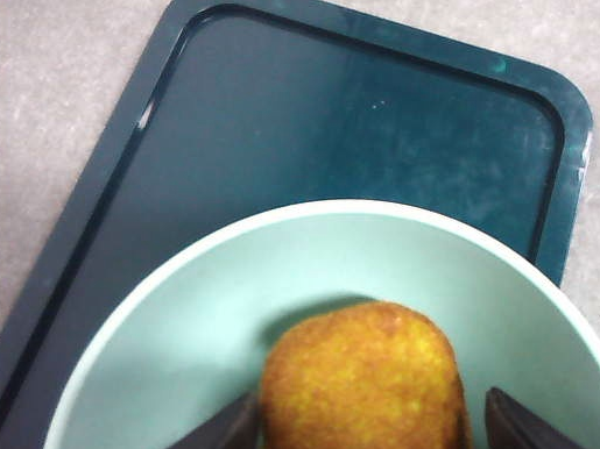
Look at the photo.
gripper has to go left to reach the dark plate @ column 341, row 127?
Yes.
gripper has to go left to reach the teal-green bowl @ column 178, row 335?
Yes.
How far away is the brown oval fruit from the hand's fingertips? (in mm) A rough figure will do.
About 9 mm.
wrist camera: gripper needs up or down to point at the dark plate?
Up.
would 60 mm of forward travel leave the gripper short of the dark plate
Yes.
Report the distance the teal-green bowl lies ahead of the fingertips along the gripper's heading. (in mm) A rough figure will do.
About 9 mm.
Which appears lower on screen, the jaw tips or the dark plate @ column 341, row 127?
The jaw tips.
